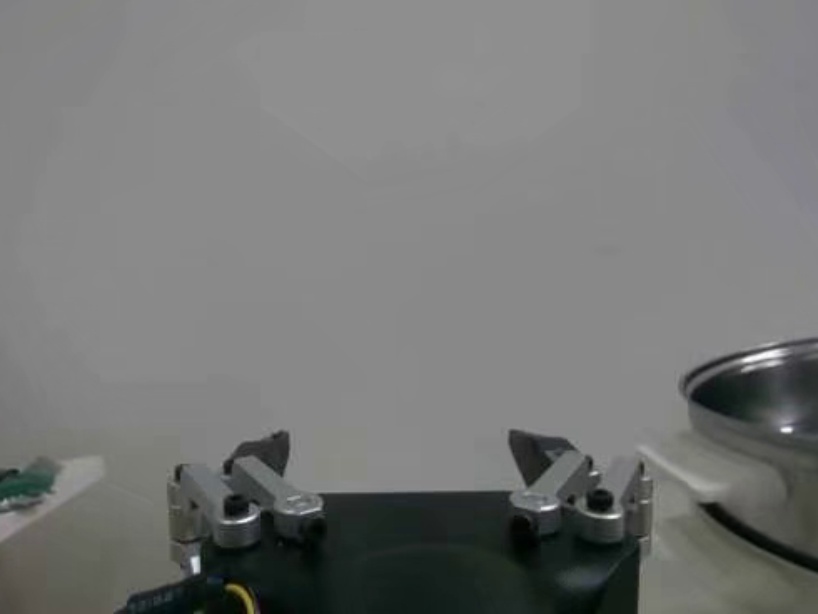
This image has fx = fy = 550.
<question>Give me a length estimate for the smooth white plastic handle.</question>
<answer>0.084 m</answer>
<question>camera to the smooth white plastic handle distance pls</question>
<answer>0.310 m</answer>
